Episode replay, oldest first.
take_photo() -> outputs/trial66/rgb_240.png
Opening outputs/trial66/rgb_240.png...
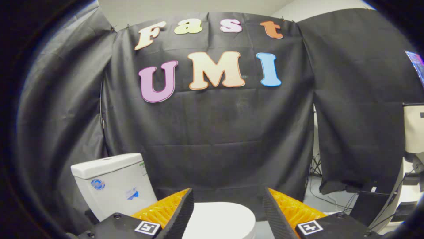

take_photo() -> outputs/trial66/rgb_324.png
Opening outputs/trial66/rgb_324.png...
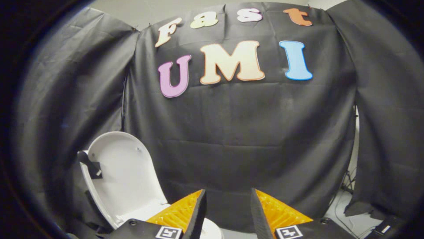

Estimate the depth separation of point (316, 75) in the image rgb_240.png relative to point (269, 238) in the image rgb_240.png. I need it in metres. About 0.416 m.
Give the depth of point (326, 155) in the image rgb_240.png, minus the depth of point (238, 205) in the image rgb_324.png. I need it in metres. 0.155 m.
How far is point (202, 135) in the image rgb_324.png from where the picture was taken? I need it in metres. About 0.807 m.
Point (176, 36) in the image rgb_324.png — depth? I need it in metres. About 0.858 m.
